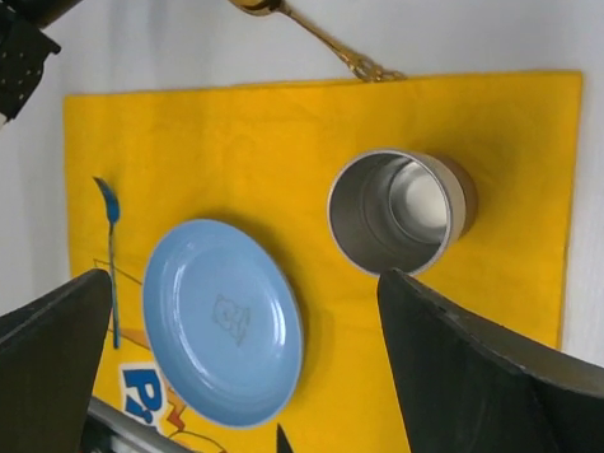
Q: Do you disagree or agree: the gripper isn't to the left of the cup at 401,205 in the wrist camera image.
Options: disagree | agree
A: disagree
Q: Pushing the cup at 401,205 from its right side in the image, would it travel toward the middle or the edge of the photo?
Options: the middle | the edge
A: the middle
